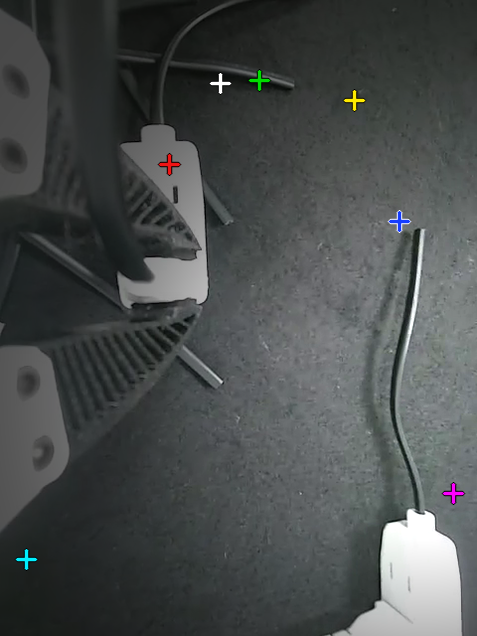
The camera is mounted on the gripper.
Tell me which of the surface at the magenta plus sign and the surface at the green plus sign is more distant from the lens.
surface at the magenta plus sign
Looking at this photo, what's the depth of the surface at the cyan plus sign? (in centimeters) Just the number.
15.7
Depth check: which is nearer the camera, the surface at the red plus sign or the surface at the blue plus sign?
surface at the red plus sign
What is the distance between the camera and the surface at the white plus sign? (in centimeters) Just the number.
17.7
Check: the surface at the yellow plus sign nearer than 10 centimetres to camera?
No
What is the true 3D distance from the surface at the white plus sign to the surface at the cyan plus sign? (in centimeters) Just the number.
18.8
